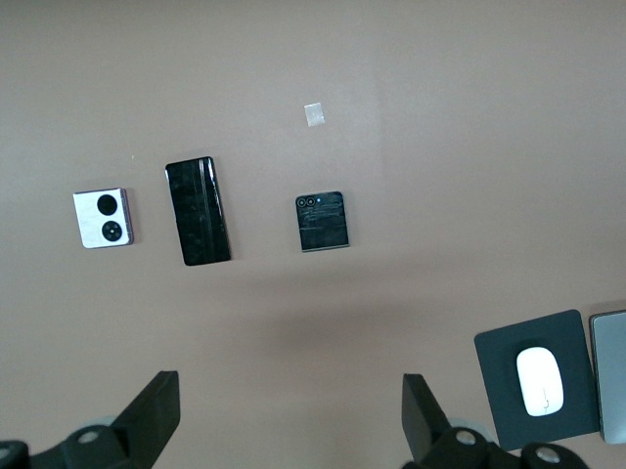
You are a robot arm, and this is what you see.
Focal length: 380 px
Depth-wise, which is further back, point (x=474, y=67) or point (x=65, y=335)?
point (x=65, y=335)
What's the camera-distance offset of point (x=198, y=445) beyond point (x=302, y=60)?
0.097 m
